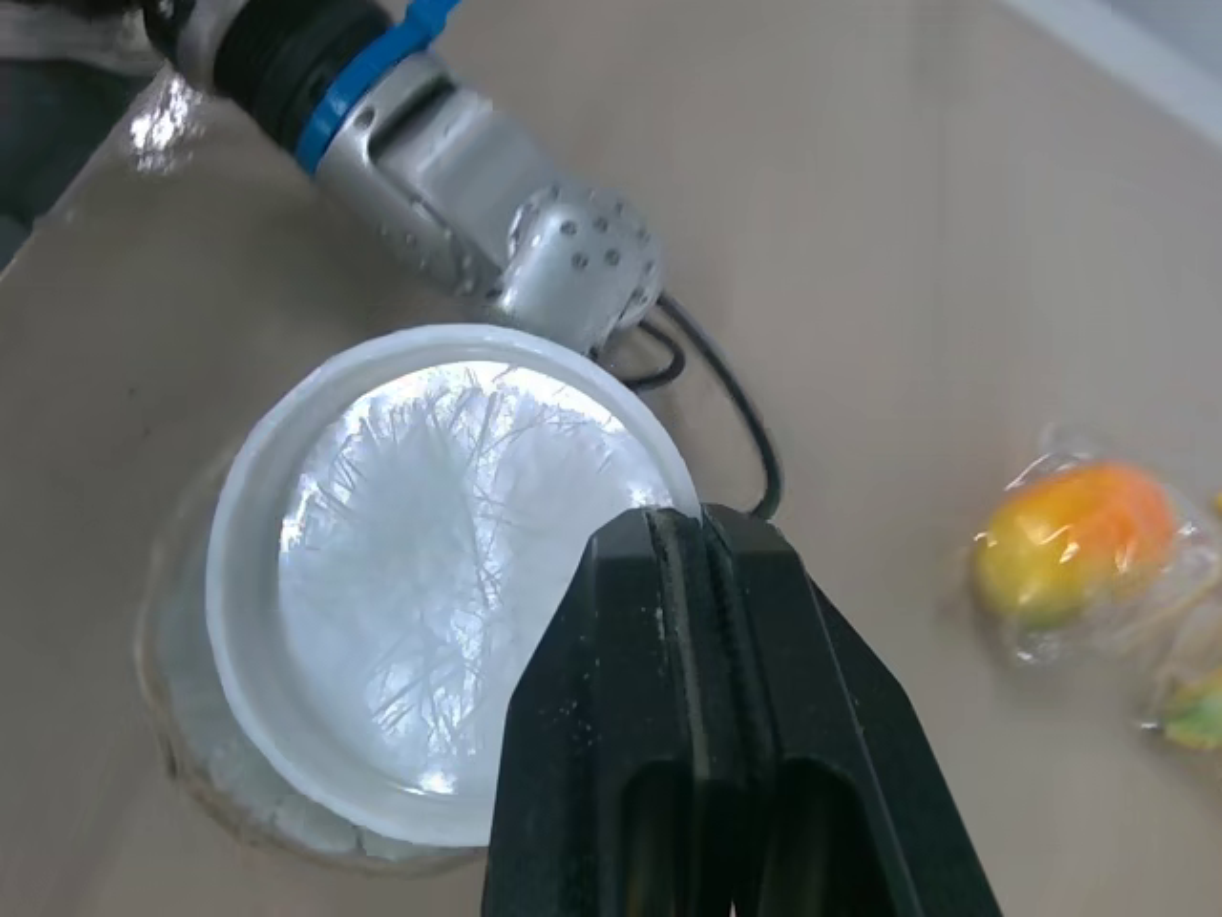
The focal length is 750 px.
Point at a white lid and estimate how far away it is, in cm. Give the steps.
Pixel: (409, 511)
Edges: (282, 773), (555, 347)
Size in the image = √((555 - 282)² + (773 - 347)²) = 506 px
True size ≈ 6.9 cm
Depth = focal length · true size / size in the image = 750 · 6.9 / 506 = 10.2 cm
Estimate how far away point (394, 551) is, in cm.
10.9
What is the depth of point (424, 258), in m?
0.243
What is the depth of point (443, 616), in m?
0.109
